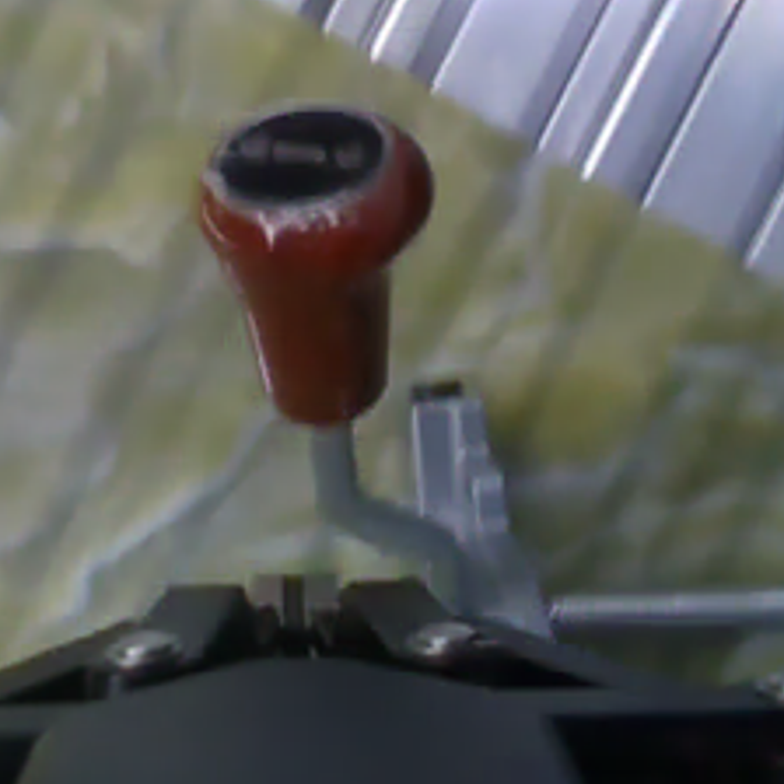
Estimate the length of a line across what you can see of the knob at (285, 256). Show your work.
Physical size ≈ 3.7 cm
Edge pixels: (203, 235), (386, 282)
Apparent size = √((386 − 203)² + (282 − 235)²) = 189 px
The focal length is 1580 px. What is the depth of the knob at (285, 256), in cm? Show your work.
Distance from the camera = focal length × physical size ÷ apparent size = 1580 × 3.7 ÷ 189 = 30.9 cm
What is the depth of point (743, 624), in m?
0.517
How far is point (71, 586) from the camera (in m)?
0.498
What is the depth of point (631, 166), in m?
0.519
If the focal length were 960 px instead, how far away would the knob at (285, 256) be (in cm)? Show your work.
Distance from the camera = focal length × physical size ÷ apparent size = 960 × 3.7 ÷ 189 = 18.8 cm
